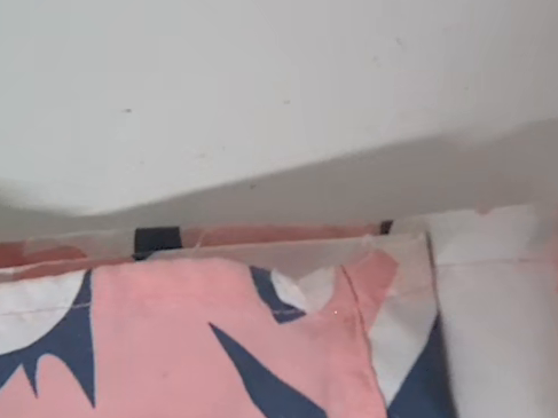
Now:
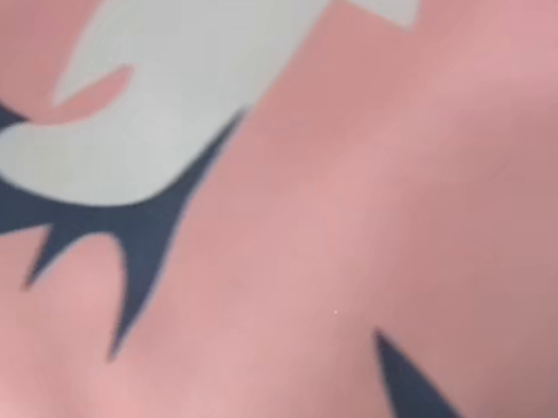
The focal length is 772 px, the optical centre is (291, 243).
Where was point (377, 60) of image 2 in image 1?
out of view
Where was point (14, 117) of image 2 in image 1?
out of view
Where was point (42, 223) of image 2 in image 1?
out of view
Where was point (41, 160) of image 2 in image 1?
out of view
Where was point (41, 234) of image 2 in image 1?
out of view
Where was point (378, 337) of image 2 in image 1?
out of view
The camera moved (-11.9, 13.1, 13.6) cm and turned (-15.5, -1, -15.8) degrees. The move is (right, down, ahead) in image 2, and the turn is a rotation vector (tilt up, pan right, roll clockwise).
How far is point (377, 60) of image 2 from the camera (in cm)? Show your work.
Same point in image 1: out of view, so can't triangulate
Depth ≈ 10.7 cm
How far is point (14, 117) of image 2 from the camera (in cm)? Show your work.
Same point in image 1: out of view, so can't triangulate
Depth ≈ 13.6 cm
